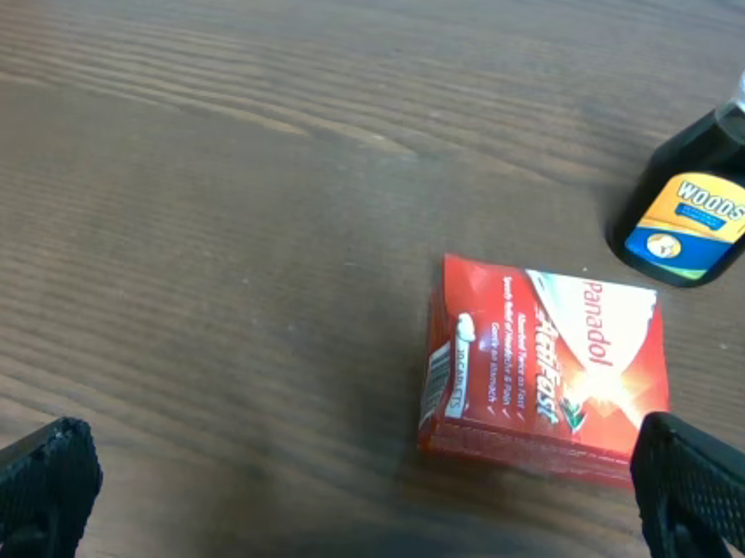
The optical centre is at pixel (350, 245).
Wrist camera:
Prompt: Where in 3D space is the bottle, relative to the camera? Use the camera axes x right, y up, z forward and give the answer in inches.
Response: (5.6, 0.7, 8.7)

